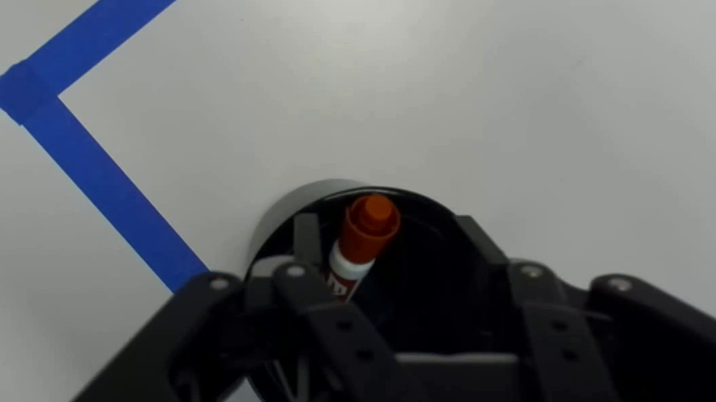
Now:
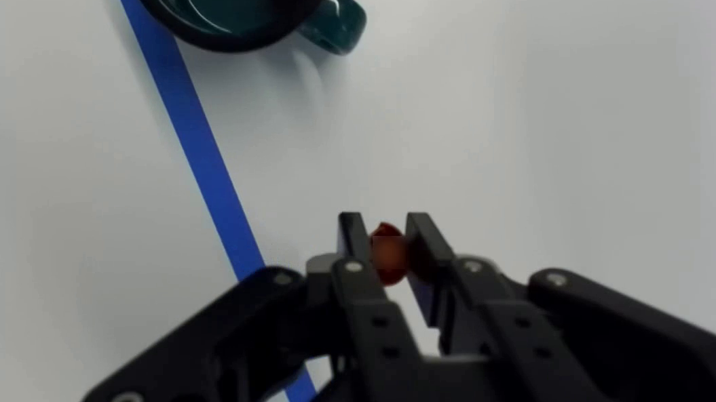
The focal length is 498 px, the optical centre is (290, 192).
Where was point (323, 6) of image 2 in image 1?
hidden
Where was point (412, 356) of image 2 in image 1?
on the gripper
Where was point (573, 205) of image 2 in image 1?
out of view
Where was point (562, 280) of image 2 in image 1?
on the gripper
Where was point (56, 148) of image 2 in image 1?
out of view
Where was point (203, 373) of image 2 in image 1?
on the gripper
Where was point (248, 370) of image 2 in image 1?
on the gripper
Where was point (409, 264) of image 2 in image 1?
on the gripper
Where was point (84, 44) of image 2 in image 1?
hidden
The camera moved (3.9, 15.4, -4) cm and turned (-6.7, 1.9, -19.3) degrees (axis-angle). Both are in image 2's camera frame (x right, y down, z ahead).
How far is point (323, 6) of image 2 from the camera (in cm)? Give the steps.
Same point in image 1: hidden, so can't triangulate
Estimated depth ≈ 26.2 cm
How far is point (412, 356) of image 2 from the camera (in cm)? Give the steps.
Same point in image 1: it moves with the camera, so can't triangulate
Estimated depth ≈ 8.8 cm
